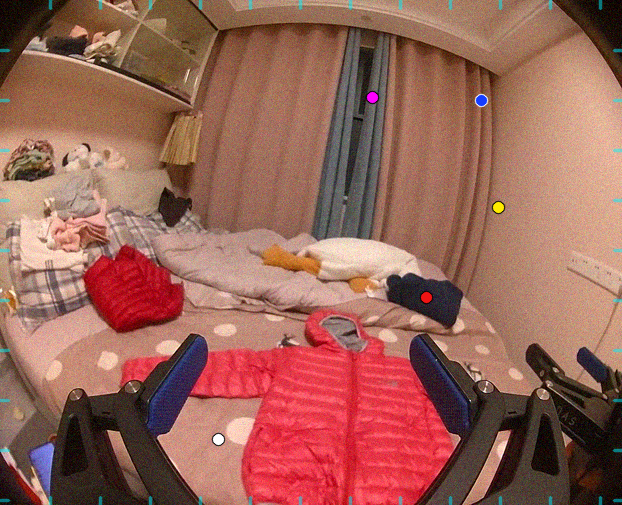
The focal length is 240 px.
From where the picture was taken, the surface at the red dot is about 838 millimetres away.
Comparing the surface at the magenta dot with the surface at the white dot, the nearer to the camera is the surface at the white dot.
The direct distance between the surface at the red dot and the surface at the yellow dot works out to 1102 millimetres.
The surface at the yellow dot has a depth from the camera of 1259 millimetres.
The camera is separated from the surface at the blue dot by 1144 millimetres.
